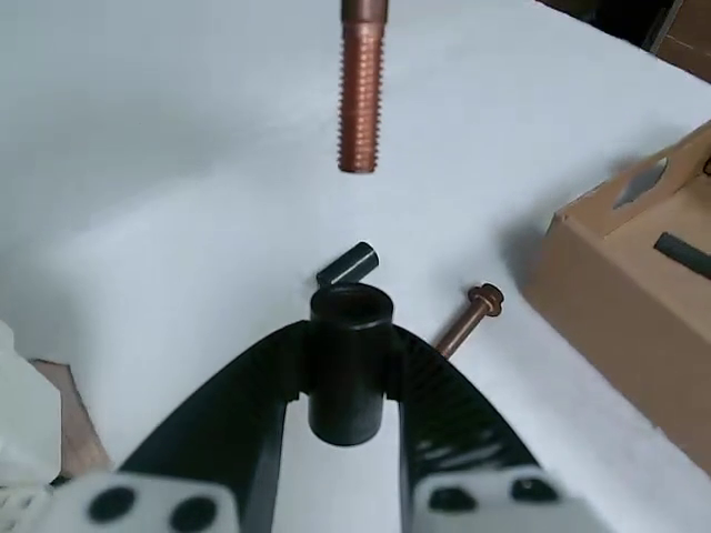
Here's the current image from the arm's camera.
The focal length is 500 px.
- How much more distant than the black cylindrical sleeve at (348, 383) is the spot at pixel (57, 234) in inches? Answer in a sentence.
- It's 6.8 inches deeper.
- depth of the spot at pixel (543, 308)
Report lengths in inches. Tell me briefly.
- Close to 10.8 inches.
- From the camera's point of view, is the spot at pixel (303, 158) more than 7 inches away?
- yep
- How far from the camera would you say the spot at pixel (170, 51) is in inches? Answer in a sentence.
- That's 16.3 inches.
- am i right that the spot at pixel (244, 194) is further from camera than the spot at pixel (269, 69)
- nope
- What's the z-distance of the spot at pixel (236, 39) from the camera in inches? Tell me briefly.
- About 17.0 inches.
